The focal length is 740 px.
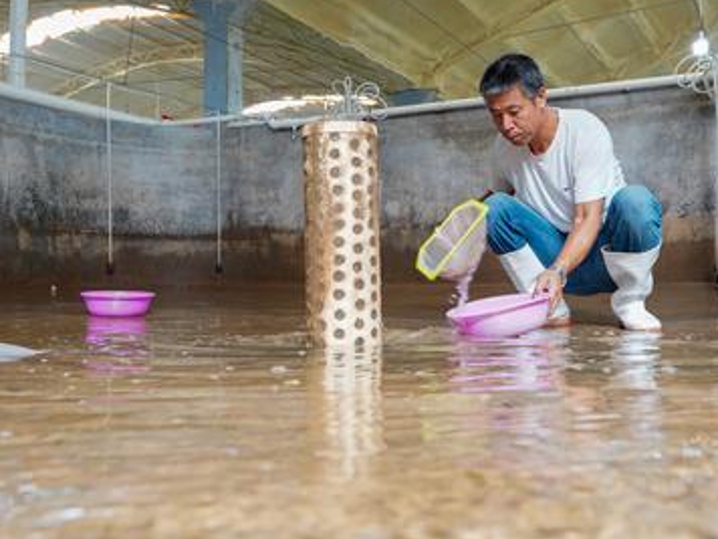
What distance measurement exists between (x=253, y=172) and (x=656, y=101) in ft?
11.0

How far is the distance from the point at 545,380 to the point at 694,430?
17.8 inches

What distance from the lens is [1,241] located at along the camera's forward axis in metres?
5.49

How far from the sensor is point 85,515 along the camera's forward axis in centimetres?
48

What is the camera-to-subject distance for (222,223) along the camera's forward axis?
6.70 m

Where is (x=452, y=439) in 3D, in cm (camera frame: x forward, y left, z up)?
(72, -9, -16)

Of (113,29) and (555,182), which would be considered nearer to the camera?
(555,182)

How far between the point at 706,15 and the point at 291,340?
48.7 feet

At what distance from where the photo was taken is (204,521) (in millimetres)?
459

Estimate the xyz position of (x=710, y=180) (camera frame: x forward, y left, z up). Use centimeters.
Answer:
(524, -248, 62)

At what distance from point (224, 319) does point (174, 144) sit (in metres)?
4.17

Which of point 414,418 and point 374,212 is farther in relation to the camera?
point 374,212

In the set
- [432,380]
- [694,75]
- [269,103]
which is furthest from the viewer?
[269,103]

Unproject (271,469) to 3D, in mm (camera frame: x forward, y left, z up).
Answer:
(597, 71, -162)

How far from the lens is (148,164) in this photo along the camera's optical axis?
651 cm

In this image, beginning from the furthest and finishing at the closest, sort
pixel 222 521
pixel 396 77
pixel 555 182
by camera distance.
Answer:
pixel 396 77
pixel 555 182
pixel 222 521

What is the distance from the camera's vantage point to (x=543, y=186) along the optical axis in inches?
114

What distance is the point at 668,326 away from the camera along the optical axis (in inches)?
98.9

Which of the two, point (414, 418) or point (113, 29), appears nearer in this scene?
point (414, 418)

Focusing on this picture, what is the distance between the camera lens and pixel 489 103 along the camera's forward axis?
101 inches

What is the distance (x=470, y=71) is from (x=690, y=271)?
375 inches

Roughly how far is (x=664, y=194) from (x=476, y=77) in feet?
31.3

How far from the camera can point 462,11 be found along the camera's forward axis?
11982 millimetres
